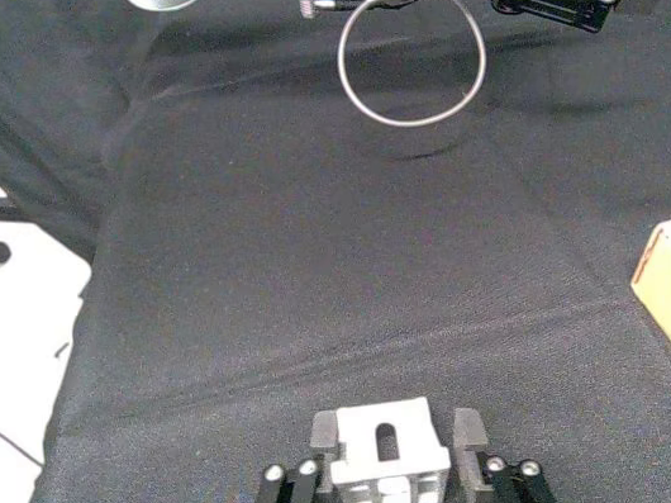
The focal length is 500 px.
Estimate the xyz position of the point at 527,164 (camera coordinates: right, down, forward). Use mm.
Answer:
(113, -51, 288)

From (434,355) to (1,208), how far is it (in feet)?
5.175

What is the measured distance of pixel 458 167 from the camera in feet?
0.963

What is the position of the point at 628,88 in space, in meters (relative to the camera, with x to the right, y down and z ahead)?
(0.198, -0.111, 0.326)

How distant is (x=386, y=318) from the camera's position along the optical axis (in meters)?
0.231

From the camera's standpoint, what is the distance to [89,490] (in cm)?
20.0

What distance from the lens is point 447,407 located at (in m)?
0.199

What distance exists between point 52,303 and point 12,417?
304mm

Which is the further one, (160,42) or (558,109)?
(160,42)

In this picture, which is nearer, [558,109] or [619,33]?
[558,109]

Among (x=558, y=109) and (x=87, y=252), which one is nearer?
(x=558, y=109)

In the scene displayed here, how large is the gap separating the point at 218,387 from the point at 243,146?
174 mm

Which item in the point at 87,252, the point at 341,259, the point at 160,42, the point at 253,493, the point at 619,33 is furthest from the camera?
the point at 87,252

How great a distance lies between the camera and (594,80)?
33.7 centimetres

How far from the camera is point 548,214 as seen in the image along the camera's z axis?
25.9 centimetres

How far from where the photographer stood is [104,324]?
10.01 inches

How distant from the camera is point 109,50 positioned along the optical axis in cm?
84.7

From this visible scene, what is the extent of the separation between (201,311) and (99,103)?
2.658 ft

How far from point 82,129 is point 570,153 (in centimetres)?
91.5

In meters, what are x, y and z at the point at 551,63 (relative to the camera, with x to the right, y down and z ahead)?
(0.158, -0.137, 0.356)

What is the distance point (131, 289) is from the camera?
10.51 inches

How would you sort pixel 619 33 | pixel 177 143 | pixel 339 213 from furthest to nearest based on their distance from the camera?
pixel 619 33, pixel 177 143, pixel 339 213

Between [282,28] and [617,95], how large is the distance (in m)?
0.278
